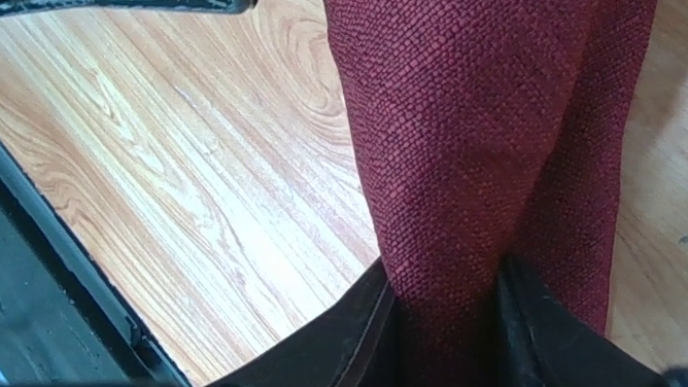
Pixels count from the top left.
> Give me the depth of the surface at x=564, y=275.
approximately 13.4 centimeters
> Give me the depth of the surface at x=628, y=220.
approximately 13.8 centimeters
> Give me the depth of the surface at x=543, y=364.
approximately 7.9 centimeters
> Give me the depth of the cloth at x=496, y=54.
approximately 10.1 centimeters
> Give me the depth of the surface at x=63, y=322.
approximately 36.6 centimeters
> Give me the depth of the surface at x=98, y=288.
approximately 35.0 centimeters
